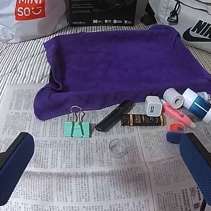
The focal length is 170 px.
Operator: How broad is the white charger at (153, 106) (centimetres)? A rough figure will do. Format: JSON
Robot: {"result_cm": 3}
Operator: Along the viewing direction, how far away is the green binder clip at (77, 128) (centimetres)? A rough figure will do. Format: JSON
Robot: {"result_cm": 28}
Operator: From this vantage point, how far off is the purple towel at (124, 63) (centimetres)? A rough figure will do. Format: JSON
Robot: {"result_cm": 41}
